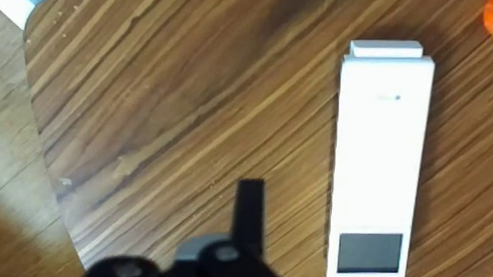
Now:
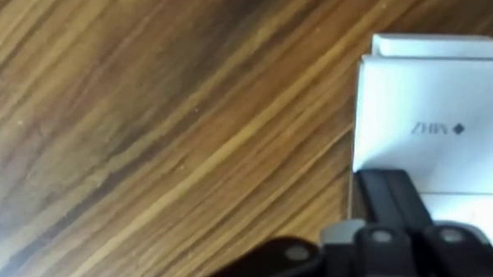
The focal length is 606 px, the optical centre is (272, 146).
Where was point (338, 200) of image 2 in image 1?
[330, 132]
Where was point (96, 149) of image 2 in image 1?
[191, 101]
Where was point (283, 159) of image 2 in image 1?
[301, 106]
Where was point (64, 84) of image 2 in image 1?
[173, 64]
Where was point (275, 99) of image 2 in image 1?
[297, 72]
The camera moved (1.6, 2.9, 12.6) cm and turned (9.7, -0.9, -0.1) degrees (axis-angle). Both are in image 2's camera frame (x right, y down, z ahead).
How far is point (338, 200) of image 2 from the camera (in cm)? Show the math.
Same point in image 1: (330, 132)
Lens distortion: small
Without the rotation = (330, 132) rotated by (-9.7, 0.9, 0.1) degrees = (340, 235)
Shift in y = 235 - 200 = 35 px
Pixels from centre = 235 - 146 = 89 px
Depth = (focal length * move down - pixels from centre * move ahead) / shift = (606 * 2.9 - 89 * 12.6) / 35 = (1757.4 - 1121.4) / 35 = 636 / 35 = 18.2 cm
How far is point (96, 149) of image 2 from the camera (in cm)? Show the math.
Same point in image 1: (191, 101)
Lens distortion: small
Without the rotation = (191, 101) rotated by (-9.7, 0.9, 0.1) degrees = (201, 204)
Shift in x = 201 - 96 = 105 px
Pixels from centre = 201 - 272 = -71 px
Depth = (focal length * move right - pixels from centre * move ahead) / shift = (606 * 1.6 - (-71) * 12.6) / 105 = (969.6 - (-894.6)) / 105 = 1864.2 / 105 = 17.8 cm
